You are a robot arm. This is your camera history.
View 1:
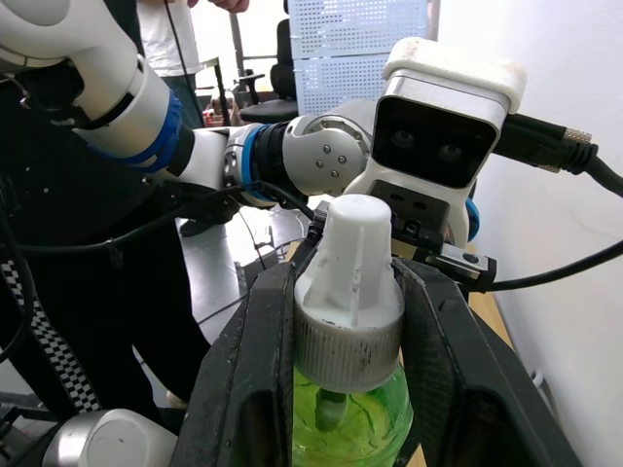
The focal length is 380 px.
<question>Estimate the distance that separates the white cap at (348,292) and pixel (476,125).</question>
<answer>8 centimetres</answer>
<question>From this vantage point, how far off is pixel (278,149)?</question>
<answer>28 centimetres</answer>
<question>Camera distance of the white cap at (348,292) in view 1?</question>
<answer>8 centimetres</answer>
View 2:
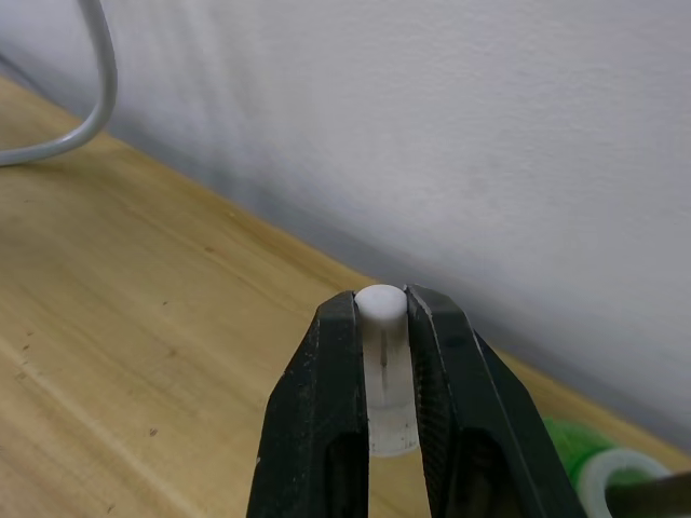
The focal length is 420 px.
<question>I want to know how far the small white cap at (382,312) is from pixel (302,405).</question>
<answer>4 centimetres</answer>
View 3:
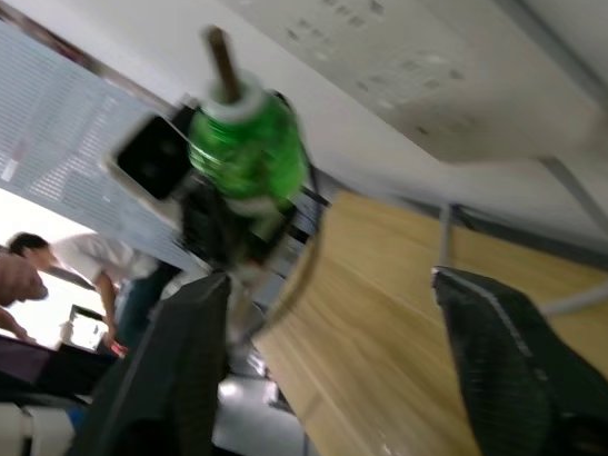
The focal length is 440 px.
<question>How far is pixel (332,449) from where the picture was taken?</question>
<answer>45 centimetres</answer>
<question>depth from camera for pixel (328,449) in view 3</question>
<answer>46 centimetres</answer>
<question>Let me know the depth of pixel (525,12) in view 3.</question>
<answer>15 centimetres</answer>
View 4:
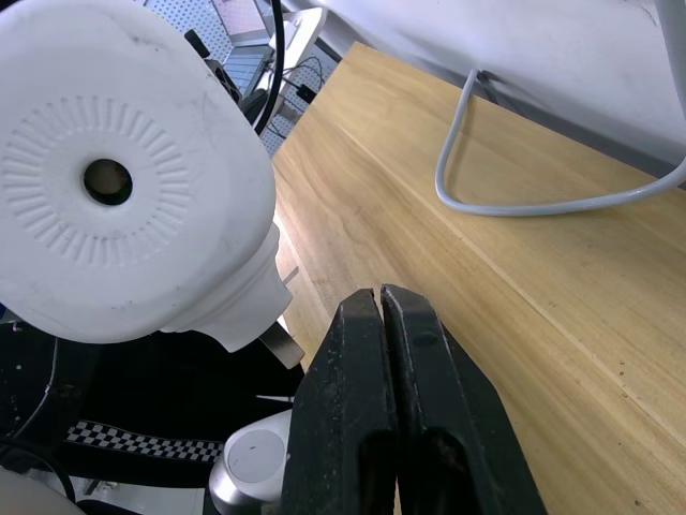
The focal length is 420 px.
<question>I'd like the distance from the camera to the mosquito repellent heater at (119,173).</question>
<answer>9 centimetres</answer>
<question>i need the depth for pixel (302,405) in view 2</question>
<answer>6 centimetres</answer>
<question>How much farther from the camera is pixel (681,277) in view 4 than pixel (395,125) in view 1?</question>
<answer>7 centimetres</answer>
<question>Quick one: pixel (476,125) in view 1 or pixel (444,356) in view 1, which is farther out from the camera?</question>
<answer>Pixel (476,125) in view 1</answer>
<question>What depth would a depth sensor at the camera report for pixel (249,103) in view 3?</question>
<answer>15 centimetres</answer>
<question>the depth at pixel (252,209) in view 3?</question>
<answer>19 centimetres</answer>
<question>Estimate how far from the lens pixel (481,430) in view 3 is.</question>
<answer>8 centimetres</answer>
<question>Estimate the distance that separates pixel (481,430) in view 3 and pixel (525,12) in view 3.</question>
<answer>14 centimetres</answer>
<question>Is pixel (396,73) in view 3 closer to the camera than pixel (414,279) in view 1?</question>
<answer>Nope</answer>
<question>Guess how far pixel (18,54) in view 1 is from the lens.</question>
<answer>19 centimetres</answer>
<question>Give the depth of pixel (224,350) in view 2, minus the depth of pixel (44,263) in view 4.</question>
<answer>6 centimetres</answer>
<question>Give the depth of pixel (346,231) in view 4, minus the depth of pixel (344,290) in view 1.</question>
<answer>33 centimetres</answer>
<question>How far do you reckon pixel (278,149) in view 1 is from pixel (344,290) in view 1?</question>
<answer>21 centimetres</answer>
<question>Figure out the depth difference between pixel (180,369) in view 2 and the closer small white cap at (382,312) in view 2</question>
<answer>5 centimetres</answer>
